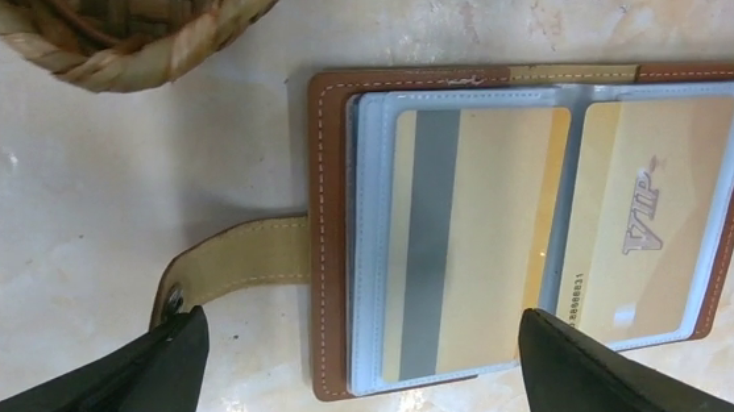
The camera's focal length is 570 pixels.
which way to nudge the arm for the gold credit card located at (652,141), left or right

right

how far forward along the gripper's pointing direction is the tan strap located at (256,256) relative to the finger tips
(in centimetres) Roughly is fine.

2 centimetres

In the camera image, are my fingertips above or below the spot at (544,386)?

above

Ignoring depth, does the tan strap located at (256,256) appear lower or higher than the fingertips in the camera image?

higher

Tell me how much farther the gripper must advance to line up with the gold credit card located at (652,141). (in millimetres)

57 millimetres

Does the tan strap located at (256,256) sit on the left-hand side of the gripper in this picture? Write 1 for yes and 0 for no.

1

